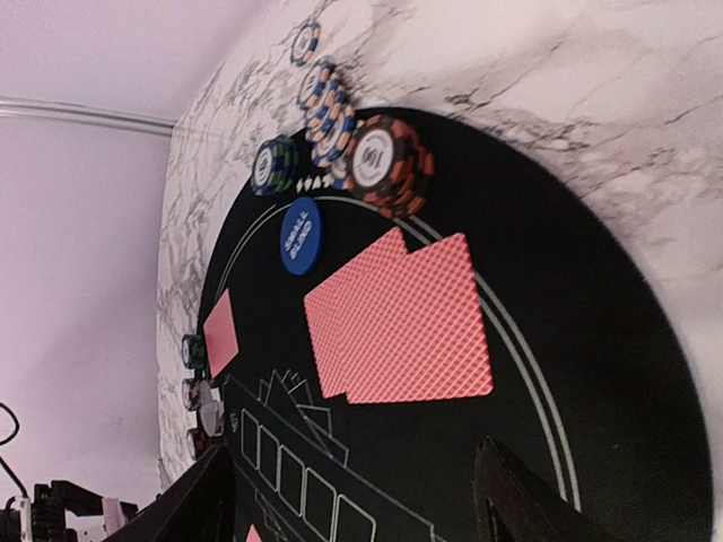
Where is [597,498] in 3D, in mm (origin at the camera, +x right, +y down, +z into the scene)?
(79, 75, 94)

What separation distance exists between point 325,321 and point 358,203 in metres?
0.07

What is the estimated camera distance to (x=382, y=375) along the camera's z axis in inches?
7.04

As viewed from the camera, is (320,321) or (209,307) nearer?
(320,321)

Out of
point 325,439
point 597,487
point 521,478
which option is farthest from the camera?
point 325,439

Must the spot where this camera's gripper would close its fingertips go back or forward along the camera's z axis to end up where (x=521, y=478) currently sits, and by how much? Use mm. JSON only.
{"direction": "back", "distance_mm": 23}

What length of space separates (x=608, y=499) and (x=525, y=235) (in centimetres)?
9.5

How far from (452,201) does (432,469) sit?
114 millimetres

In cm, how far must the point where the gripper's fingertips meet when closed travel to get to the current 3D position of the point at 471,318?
7.3

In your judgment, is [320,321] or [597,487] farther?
[320,321]

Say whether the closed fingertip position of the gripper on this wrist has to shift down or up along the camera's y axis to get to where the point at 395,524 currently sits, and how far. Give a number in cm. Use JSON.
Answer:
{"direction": "down", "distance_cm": 7.4}

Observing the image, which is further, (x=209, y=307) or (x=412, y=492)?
(x=209, y=307)

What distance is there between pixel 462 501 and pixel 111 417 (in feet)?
2.64

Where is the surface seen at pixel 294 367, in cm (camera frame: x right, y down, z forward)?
(-3.8, 6.4, 24.5)

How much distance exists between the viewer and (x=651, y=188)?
0.09 metres

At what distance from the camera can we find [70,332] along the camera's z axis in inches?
24.61

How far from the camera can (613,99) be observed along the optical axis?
0.330 ft

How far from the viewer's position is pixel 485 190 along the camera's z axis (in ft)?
0.46

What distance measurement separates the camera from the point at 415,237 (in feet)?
0.55

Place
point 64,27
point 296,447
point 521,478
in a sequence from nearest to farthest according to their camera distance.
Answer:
point 521,478
point 296,447
point 64,27

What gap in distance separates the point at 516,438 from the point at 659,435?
0.05 m

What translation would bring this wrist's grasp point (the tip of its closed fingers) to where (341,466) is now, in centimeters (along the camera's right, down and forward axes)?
(-0.7, 6.0, 10.6)

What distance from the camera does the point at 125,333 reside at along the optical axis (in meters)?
0.70

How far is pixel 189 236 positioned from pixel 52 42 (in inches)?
14.43

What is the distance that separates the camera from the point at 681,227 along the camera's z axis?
0.09 metres

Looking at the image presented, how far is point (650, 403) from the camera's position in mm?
87

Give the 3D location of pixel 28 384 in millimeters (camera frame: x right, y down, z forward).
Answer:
(-645, 233, 566)
